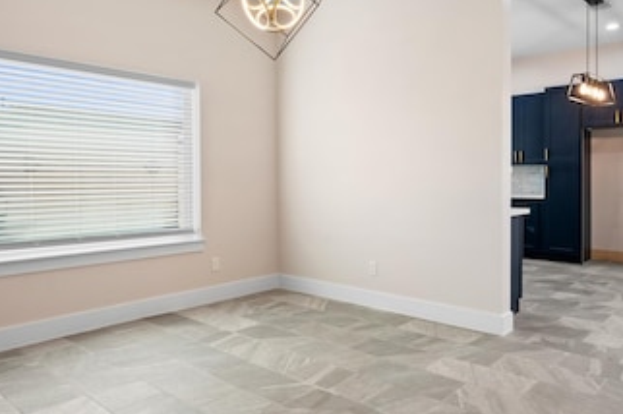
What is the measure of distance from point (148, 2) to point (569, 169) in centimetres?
572

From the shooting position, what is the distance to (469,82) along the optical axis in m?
4.01

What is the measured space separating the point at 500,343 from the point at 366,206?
66.9 inches

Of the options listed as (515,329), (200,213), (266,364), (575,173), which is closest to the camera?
(266,364)

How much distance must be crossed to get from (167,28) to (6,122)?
156 cm

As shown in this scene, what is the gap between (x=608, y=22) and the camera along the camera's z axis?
19.5 ft

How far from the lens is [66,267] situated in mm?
4046

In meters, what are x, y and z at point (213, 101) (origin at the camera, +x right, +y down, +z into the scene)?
(-0.93, -1.03, 4.96)

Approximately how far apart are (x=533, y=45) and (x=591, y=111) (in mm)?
1214

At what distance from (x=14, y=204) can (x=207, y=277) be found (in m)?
1.79

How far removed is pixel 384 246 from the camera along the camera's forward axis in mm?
4717

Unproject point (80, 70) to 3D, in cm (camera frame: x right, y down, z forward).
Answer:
(-181, -109, 408)

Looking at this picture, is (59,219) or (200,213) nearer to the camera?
(59,219)

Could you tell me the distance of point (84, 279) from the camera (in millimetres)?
4152

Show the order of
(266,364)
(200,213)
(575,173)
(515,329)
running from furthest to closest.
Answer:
1. (575,173)
2. (200,213)
3. (515,329)
4. (266,364)

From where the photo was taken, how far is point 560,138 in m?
7.04

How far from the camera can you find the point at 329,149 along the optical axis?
5.09 meters

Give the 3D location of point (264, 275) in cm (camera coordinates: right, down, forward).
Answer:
(-48, 71, 550)

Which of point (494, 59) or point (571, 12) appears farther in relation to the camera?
point (571, 12)

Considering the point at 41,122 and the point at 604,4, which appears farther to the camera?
the point at 604,4

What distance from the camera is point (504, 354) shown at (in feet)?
11.5

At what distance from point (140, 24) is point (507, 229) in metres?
3.47

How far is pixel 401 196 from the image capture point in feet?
15.0
